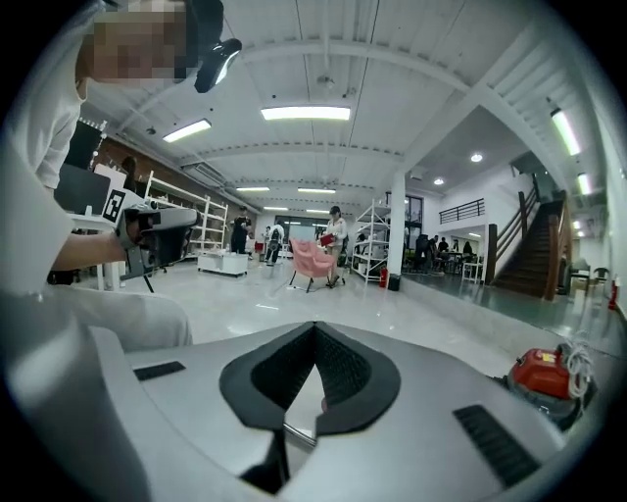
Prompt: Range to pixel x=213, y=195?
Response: 440.8 centimetres

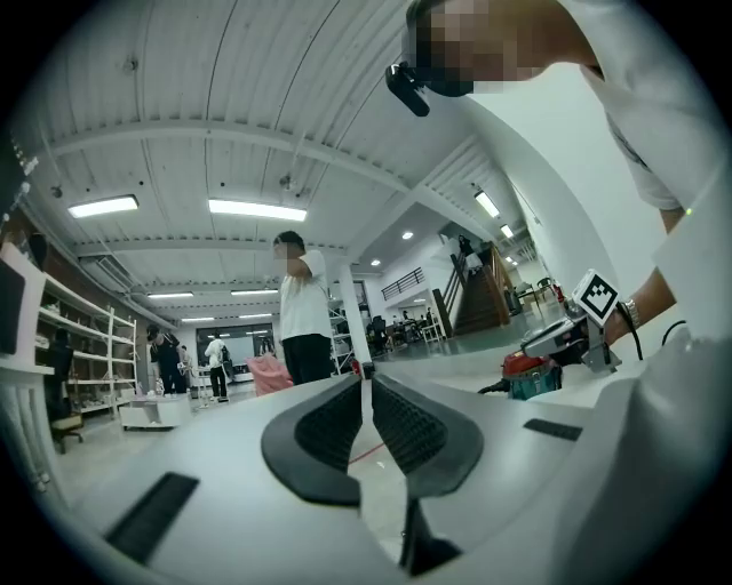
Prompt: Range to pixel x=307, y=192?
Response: 224.4 centimetres

